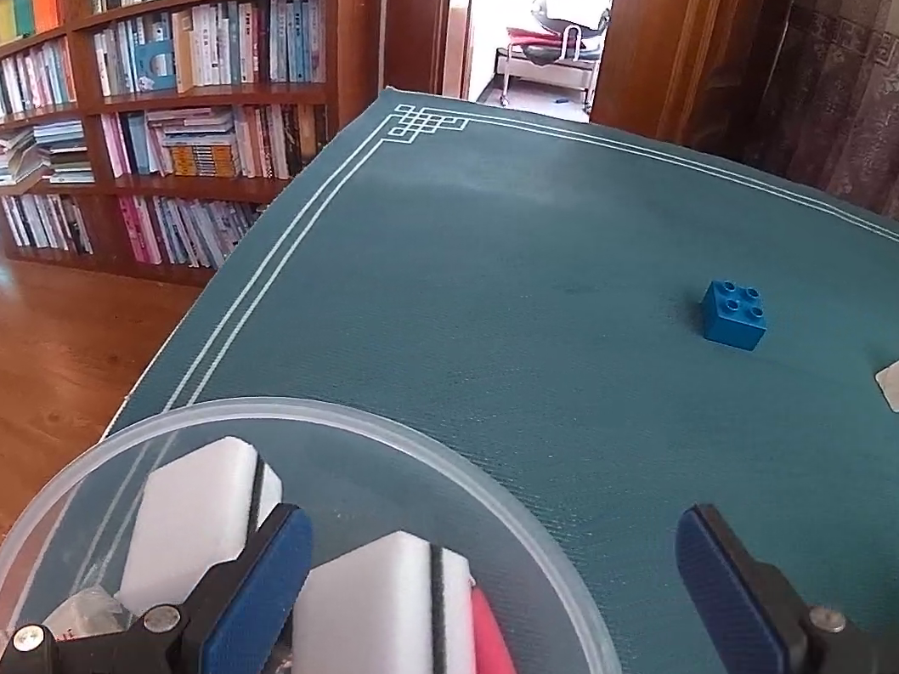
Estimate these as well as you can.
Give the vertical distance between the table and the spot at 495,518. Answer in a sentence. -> Its height is 33 mm.
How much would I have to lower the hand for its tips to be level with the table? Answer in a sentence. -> The drop is 64 mm.
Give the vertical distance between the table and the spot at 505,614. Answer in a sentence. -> Its height is 18 mm.
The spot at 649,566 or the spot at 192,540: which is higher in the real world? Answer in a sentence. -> The spot at 192,540 is higher.
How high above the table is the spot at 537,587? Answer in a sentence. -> Its height is 31 mm.
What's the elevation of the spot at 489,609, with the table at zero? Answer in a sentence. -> It's 17 mm up.
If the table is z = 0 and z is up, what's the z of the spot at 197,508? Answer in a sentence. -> Its height is 45 mm.
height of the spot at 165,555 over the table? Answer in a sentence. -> Its height is 45 mm.
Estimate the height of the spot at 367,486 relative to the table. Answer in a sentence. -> Its height is 19 mm.
